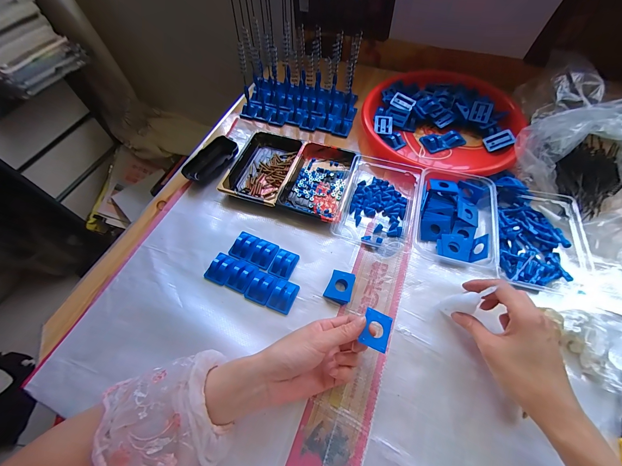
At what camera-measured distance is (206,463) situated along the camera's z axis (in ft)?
0.827

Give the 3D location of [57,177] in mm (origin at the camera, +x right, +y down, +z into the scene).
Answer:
(-929, -204, 981)

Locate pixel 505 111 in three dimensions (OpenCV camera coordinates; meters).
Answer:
(0.381, -0.237, 0.522)

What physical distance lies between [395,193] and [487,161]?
0.630 feet

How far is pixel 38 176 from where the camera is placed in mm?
910

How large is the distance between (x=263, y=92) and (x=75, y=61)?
0.689 meters

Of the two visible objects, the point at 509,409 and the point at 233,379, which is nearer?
the point at 233,379

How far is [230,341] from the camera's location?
1.151ft

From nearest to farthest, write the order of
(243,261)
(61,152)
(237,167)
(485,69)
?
(243,261) → (237,167) → (485,69) → (61,152)

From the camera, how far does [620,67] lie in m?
0.507

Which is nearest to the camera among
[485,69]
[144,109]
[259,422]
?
[259,422]

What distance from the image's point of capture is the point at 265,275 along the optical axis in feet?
1.305

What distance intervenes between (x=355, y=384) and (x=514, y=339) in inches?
6.94

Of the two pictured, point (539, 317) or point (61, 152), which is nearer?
point (539, 317)

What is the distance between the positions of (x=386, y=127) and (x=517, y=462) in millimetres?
524

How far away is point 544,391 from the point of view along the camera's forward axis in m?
0.239

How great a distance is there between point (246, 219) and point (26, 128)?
0.846 metres

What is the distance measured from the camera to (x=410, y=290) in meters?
0.379

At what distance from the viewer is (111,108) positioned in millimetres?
1038

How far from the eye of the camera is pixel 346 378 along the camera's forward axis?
294mm

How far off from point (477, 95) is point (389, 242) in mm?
394

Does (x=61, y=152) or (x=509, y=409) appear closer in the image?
(x=509, y=409)

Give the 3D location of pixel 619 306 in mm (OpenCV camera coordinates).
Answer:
(413, 99, 359)
